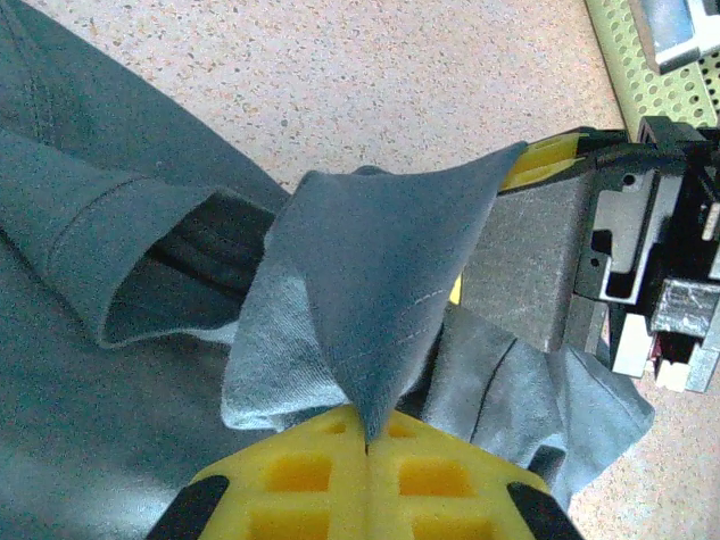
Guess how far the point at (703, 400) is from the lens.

I'd say 18.5 inches.

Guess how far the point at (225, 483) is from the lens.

I'd say 2.5 inches.

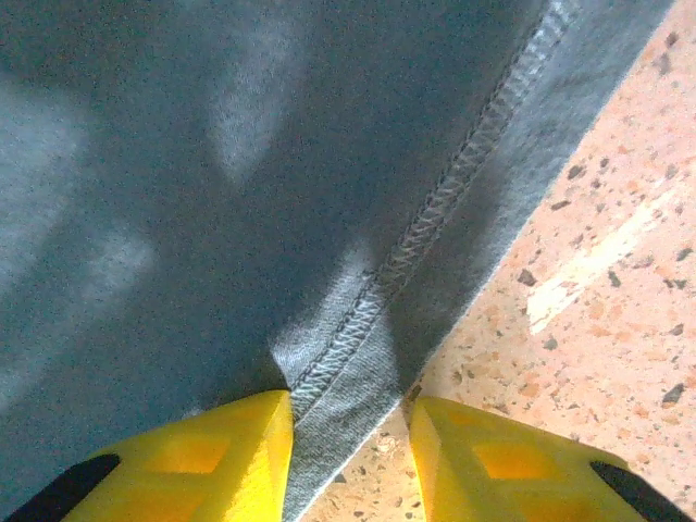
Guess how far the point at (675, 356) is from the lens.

I'd say 3.2 inches.

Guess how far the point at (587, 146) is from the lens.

I'd say 3.0 inches.

